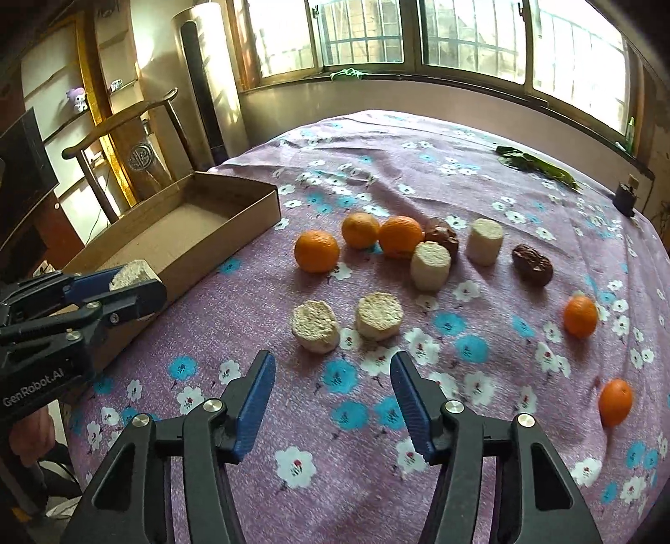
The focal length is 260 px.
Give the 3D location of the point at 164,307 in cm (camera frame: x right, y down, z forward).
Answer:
(-14.8, 1.7, 19.4)

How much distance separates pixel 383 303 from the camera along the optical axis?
162 mm

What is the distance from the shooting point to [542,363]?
0.398 feet

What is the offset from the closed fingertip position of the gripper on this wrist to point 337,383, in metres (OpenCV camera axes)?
(0.002, 0.020, 0.015)

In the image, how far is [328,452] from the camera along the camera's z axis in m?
0.12

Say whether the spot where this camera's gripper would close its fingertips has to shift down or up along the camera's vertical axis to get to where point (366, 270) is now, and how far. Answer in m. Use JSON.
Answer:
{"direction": "up", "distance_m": 0.051}

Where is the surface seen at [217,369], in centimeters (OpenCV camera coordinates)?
(-7.7, 5.4, 15.6)

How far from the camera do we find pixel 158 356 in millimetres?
166

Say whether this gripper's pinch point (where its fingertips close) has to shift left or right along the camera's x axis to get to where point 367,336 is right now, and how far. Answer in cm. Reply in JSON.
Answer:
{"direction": "right", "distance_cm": 2.2}

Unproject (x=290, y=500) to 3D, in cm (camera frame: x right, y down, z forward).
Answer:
(-2.1, 11.0, 9.9)

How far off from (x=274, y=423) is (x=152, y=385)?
0.10 metres

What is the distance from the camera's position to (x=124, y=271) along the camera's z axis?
12.1cm

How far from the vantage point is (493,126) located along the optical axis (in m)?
0.84

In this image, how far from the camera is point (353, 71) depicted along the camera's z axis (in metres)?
1.04

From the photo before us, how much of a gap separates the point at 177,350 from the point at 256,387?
0.12 meters

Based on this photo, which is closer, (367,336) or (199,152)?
(367,336)

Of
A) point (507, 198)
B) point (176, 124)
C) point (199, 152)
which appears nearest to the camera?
point (507, 198)

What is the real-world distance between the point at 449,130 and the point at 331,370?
0.60 metres

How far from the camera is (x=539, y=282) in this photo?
0.531ft

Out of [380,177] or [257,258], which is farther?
[380,177]

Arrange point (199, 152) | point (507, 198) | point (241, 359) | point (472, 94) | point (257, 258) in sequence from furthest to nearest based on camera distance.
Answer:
point (199, 152)
point (472, 94)
point (507, 198)
point (257, 258)
point (241, 359)

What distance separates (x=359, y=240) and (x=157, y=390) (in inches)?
7.87

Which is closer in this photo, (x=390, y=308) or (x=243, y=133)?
(x=390, y=308)

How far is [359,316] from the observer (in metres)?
0.16

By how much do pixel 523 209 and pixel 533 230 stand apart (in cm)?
4.5

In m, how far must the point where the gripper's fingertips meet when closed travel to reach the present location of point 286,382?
0.04

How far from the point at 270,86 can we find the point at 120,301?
199.0 centimetres
